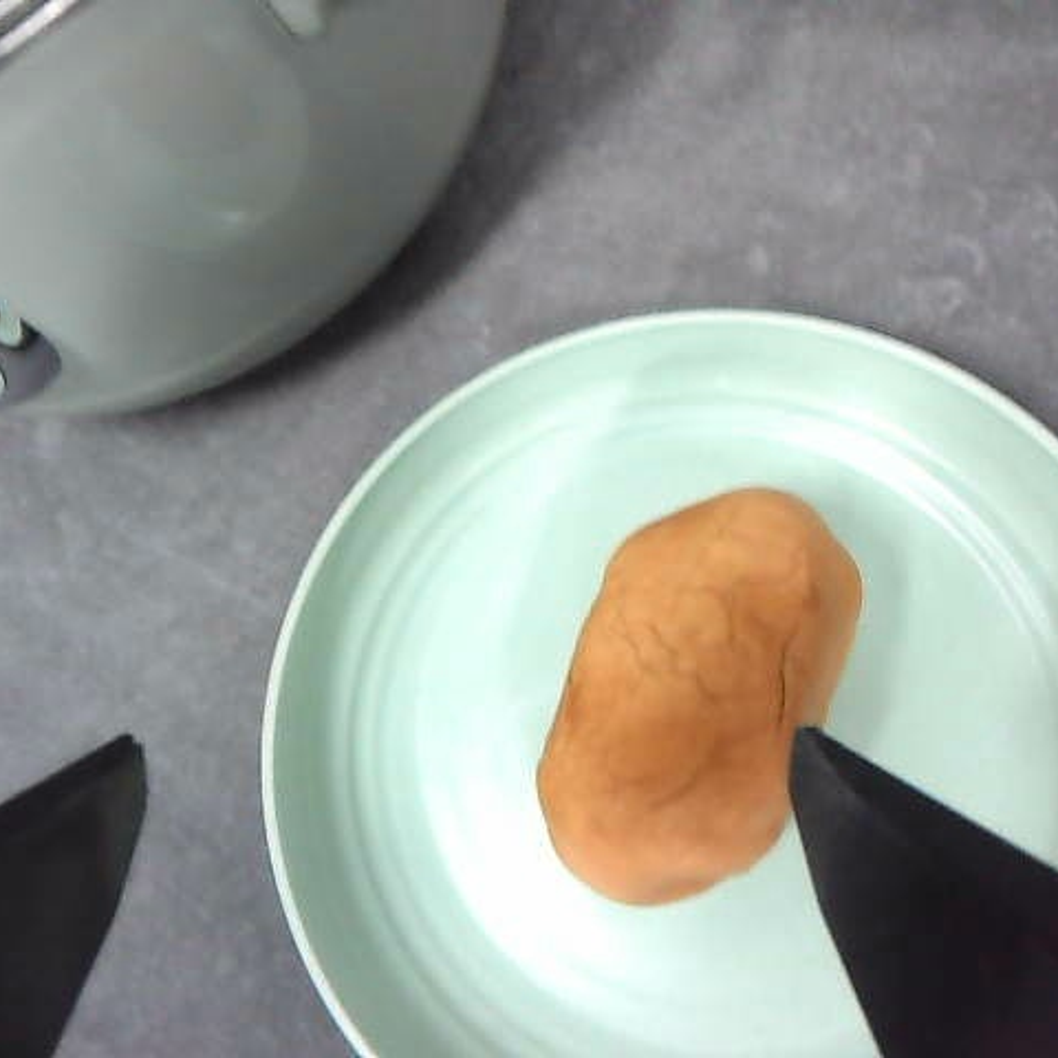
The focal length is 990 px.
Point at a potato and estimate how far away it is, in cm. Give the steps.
Position in the image: (721, 622)
Endpoints: (623, 899), (768, 490)
Apparent size = √((768 - 623)² + (899 - 490)²) = 434 px
Physical size ≈ 8.7 cm
Depth = focal length · physical size / apparent size = 990 · 8.7 / 434 = 19.8 cm
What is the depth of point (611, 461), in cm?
26.2
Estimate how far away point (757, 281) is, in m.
0.272
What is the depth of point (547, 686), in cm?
25.1
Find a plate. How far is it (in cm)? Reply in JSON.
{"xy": [1001, 671], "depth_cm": 22.2}
